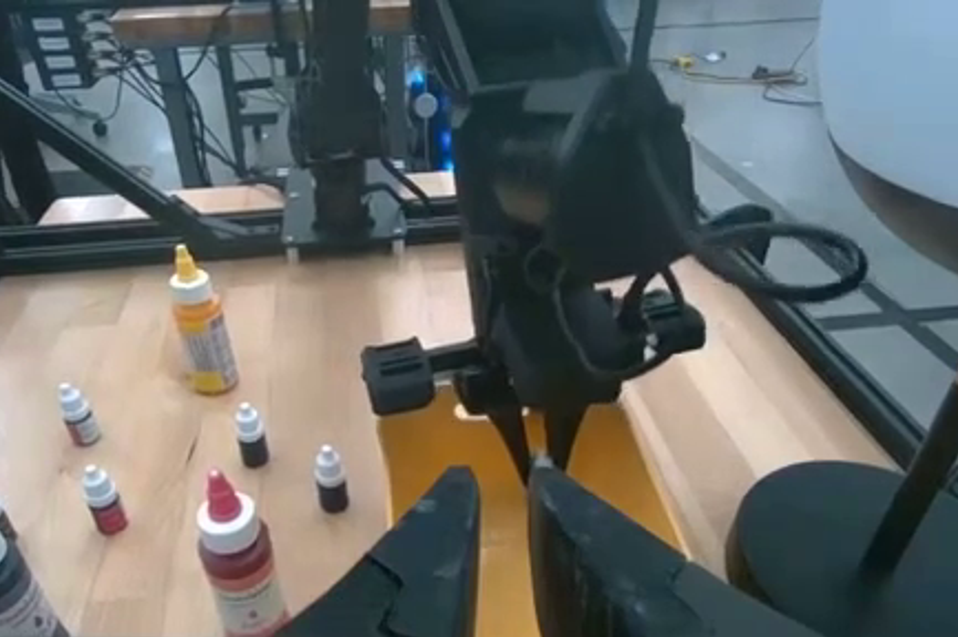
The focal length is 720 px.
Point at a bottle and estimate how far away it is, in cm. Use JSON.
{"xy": [200, 319], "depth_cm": 51.9}
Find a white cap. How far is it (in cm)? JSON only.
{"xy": [248, 419], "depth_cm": 48.9}
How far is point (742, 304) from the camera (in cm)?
65.2
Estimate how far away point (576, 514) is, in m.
0.087
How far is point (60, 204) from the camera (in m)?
0.842
